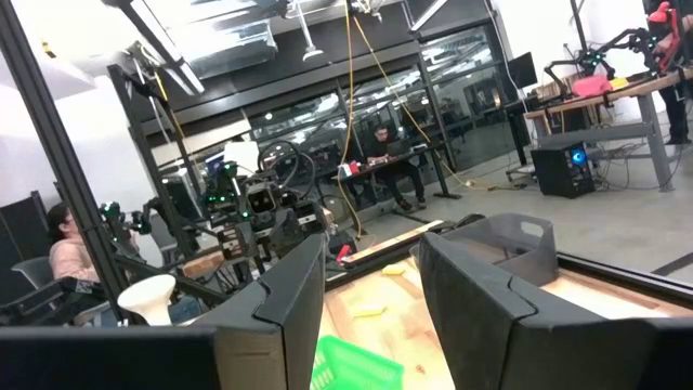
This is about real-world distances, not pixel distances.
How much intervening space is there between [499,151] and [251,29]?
359.2 centimetres

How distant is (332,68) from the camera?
15.056ft

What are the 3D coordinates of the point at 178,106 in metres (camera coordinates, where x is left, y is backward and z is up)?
(2.077, -4.373, 1.068)

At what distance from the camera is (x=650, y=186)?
2.72m

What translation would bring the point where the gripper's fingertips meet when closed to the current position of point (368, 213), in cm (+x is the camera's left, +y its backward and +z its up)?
(-31.5, -458.0, -27.1)

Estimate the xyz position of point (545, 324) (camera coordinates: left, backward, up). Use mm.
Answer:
(-32, -55, -21)

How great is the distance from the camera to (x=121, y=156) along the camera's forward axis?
3412 millimetres

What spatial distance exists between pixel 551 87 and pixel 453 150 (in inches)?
63.15

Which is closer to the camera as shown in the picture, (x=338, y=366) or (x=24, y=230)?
(x=338, y=366)

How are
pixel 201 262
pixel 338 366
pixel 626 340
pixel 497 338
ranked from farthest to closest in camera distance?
pixel 201 262 > pixel 338 366 > pixel 497 338 > pixel 626 340

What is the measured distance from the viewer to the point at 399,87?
186.17 inches

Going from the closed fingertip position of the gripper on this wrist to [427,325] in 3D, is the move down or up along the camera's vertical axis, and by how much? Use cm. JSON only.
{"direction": "down", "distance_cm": 17.6}

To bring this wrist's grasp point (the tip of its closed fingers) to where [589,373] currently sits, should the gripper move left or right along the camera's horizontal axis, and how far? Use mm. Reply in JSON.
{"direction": "right", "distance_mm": 20}

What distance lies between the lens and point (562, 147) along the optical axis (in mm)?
2985

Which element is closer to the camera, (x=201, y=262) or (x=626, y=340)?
(x=626, y=340)

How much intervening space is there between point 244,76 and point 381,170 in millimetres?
2118

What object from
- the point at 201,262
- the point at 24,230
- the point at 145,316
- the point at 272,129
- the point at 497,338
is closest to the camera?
the point at 497,338

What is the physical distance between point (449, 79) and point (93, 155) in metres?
4.32

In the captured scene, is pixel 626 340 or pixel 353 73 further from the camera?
pixel 353 73

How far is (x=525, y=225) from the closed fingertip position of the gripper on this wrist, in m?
0.50

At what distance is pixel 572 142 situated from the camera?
3032 millimetres

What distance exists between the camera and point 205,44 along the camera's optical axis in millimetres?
3631

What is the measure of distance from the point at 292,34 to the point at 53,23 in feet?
9.14

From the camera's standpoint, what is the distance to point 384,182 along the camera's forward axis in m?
4.55

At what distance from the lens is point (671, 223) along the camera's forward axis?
2.10 m

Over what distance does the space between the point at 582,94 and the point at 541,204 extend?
3.251 feet

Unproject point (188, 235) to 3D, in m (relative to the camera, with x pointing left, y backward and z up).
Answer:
(0.808, -1.824, -0.226)
